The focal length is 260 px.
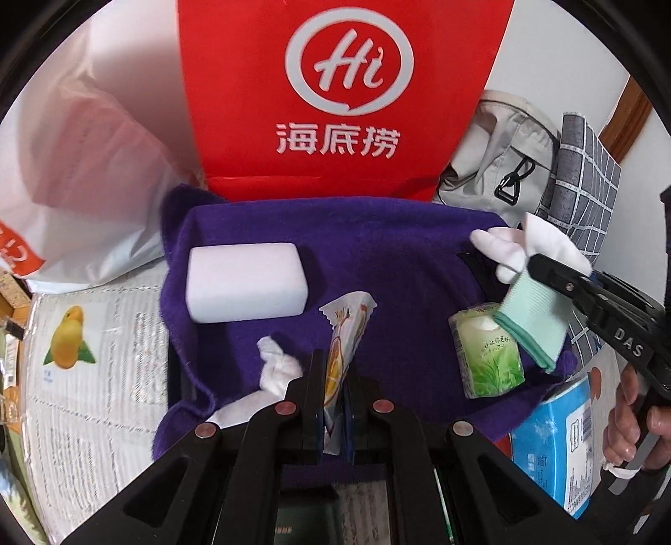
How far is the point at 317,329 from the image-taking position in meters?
0.192

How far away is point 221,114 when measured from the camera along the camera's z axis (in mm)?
139

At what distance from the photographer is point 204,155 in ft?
0.555

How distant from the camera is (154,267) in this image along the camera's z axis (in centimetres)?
19.8

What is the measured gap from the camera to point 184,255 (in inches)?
6.82

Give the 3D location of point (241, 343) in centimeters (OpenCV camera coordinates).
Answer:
(-6.6, 3.9, 17.9)

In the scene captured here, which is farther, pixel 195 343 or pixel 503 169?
pixel 503 169

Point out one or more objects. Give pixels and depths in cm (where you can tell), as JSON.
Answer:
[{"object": "white sponge block", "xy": [246, 282], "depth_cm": 16.5}, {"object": "printed carton", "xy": [549, 447]}, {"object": "knotted white cloth", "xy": [278, 369], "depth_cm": 15.6}, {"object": "green tissue pack", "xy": [488, 350], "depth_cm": 17.8}, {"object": "purple towel", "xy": [377, 260], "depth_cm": 23.1}, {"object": "red paper bag", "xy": [339, 97], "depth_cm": 14.1}]

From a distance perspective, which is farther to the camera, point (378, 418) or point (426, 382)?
point (426, 382)

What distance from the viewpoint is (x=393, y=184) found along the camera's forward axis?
0.221 metres

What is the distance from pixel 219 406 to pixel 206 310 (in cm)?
6.5

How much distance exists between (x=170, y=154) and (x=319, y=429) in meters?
0.236

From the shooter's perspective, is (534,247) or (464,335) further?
(464,335)

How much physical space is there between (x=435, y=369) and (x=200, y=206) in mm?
239

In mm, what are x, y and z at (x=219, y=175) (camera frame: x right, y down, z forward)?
(-96, -100, 190)

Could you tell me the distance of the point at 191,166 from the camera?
0.620 feet

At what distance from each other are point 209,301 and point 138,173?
0.390ft

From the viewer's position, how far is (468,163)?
0.744ft
